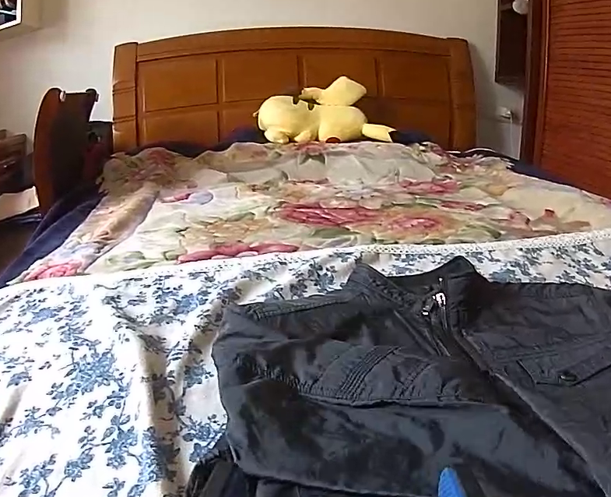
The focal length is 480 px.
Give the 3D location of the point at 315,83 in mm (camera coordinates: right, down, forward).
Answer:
(29, -650, 1803)

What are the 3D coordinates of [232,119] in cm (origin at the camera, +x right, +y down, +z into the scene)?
(-27.9, -49.7, 177.0)

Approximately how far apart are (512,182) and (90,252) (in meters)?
1.08

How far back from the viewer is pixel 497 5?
188.0 cm

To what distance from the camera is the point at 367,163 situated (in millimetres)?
1491

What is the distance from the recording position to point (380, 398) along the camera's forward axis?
36.1 cm

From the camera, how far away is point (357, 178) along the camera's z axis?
143.5 cm

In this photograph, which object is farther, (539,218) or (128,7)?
(128,7)

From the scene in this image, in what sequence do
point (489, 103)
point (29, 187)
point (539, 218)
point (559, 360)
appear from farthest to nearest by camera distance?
point (489, 103)
point (29, 187)
point (539, 218)
point (559, 360)

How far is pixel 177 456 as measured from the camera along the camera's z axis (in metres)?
0.33

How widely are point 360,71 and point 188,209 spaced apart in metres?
1.07

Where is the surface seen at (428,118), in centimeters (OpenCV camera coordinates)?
(48.8, -54.9, 188.3)

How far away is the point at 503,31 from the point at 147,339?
6.713ft

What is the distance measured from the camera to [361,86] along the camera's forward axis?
1.71 meters

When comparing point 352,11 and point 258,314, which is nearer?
point 258,314

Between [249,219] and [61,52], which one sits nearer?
[249,219]

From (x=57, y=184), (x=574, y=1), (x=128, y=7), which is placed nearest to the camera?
(x=57, y=184)

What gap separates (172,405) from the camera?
1.286ft

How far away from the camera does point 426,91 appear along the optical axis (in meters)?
1.87

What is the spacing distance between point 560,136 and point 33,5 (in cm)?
204.5

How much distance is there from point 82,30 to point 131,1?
0.750 ft

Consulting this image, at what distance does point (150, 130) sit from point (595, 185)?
1.57 m

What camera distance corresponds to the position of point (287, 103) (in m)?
1.65
